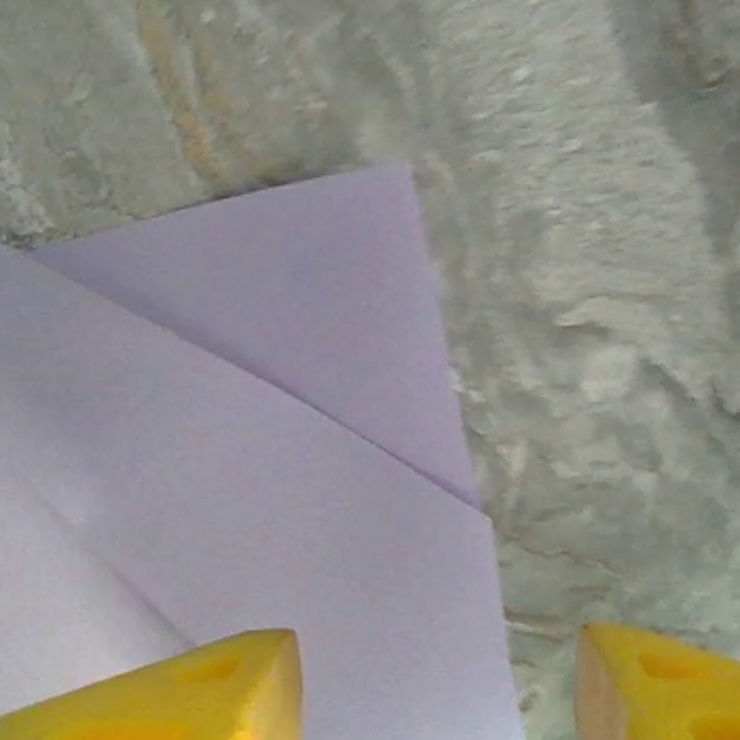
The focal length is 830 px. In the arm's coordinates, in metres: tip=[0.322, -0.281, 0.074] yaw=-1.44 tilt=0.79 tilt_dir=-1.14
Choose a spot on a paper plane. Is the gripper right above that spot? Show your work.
Paper plane: at (159, 487)
Spot straight below the gripper: (183, 517)
Offset right in the picture ≈ -0.004 m
Offset up in the picture ≈ 0.007 m
Picture right, in the arm's axes = (cos(yaw), sin(yaw)) = (cos(-1.44), sin(-1.44)) = (0.130, -0.991)
Picture up, in the arm's axes = (-sin(yaw), cos(yaw)) = (0.991, 0.130)
Move = offset right * picture right + offset up * picture up = -0.004 * (0.130, -0.991) + 0.007 * (0.991, 0.130) = (0.006, 0.005) m
Goal = tip + move = (0.322, -0.281) + (0.006, 0.005) = (0.328, -0.276) m
Length of the move = sqrt(0.006^2 + 0.005^2) = 0.008 m
Lined up (within 0.02 m)? 0.008 < 0.02, so yes
